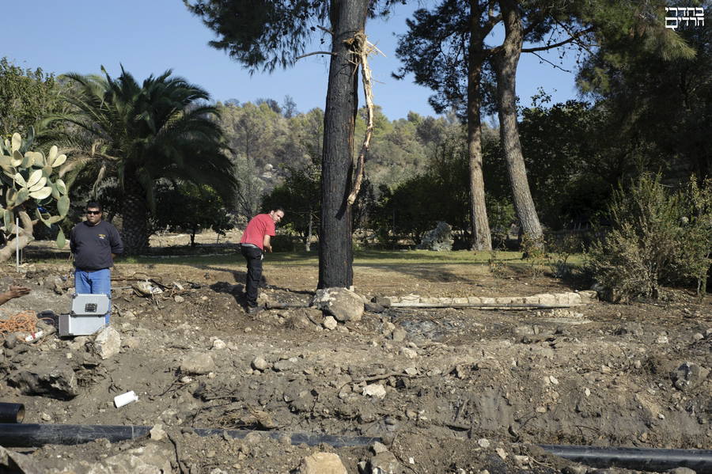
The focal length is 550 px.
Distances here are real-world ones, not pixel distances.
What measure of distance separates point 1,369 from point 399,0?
47.7 ft

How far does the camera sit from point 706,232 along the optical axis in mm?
7934

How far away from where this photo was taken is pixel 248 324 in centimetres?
642

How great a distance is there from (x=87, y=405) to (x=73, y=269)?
559 cm

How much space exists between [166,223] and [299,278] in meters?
11.6

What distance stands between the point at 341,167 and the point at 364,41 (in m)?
1.69

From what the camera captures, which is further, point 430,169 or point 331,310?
point 430,169

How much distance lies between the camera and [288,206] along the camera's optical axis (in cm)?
2203

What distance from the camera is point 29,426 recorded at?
3.83 m

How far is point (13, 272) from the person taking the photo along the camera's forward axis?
8609 millimetres

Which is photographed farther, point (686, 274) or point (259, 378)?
point (686, 274)

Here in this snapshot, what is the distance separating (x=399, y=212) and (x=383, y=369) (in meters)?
19.7

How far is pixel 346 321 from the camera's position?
21.0 ft

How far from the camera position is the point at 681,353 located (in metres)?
5.05

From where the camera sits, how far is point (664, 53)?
1345 cm

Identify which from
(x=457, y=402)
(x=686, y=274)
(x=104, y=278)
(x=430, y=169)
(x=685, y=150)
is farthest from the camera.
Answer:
(x=430, y=169)

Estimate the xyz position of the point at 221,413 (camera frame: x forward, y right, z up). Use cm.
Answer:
(436, -107, -140)

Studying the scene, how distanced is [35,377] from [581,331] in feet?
18.2

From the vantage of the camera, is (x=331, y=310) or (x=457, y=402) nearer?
(x=457, y=402)

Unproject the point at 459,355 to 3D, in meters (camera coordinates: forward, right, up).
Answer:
(5.36, 1.01, -1.16)

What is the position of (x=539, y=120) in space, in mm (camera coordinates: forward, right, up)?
(24453, 8179, 5194)

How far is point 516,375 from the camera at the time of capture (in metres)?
4.66

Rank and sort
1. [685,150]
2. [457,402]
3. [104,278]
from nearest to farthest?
[457,402] < [104,278] < [685,150]
